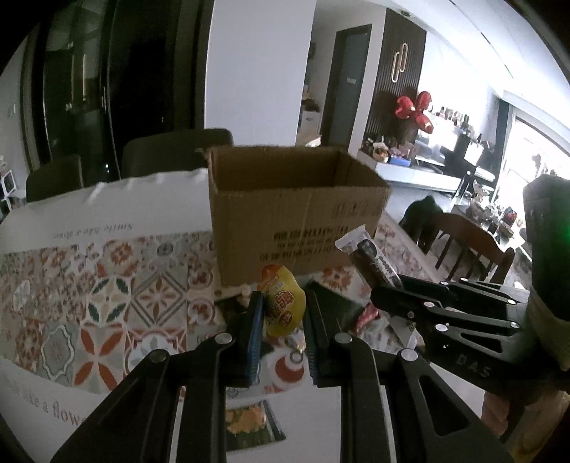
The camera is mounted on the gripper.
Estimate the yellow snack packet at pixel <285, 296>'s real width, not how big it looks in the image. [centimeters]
2.0 centimeters
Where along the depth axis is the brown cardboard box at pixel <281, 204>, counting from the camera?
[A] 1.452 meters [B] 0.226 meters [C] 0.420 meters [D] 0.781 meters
B
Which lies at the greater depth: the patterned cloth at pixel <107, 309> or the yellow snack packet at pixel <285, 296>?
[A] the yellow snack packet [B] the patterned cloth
B
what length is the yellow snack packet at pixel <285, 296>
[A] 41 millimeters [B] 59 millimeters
A
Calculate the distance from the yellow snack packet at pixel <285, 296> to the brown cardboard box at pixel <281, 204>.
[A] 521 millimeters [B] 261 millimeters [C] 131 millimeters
C
